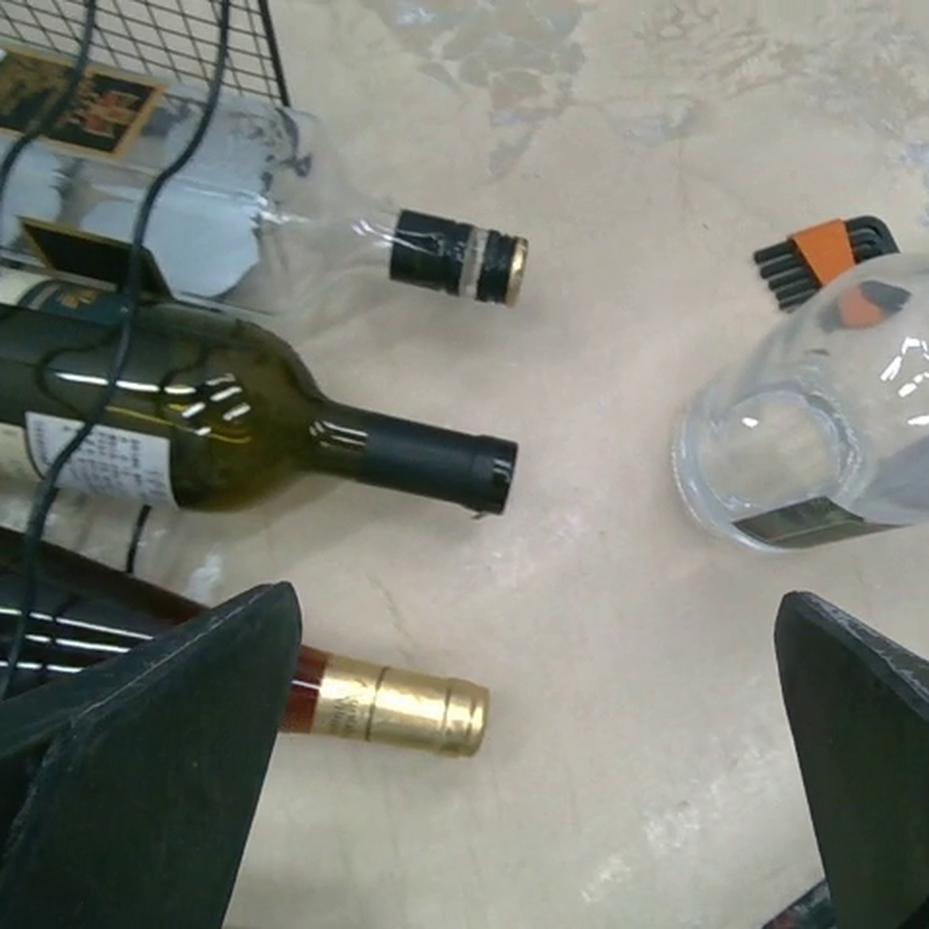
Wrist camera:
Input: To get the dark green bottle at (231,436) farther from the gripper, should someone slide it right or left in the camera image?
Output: left
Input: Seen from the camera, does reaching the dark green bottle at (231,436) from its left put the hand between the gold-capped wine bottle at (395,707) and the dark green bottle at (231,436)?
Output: no
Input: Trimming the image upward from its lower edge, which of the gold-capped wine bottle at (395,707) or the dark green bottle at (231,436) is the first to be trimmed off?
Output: the gold-capped wine bottle
